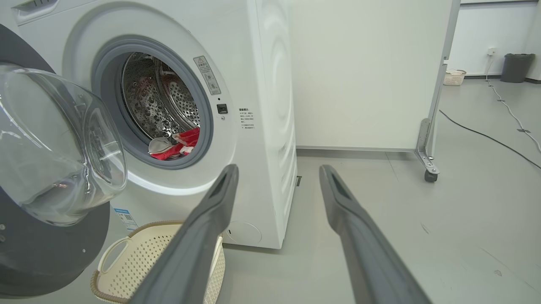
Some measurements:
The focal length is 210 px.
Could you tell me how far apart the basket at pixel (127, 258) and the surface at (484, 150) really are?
Approximately 160.4 cm
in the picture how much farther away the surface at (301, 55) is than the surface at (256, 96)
Approximately 44.2 cm
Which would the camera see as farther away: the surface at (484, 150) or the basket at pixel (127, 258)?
The surface at (484, 150)
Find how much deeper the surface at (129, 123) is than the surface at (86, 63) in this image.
Approximately 10.6 cm
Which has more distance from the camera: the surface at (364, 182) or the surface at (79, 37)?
The surface at (364, 182)
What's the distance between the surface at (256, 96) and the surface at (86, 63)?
Approximately 42.6 cm
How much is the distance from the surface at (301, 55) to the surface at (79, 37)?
Approximately 71.0 cm
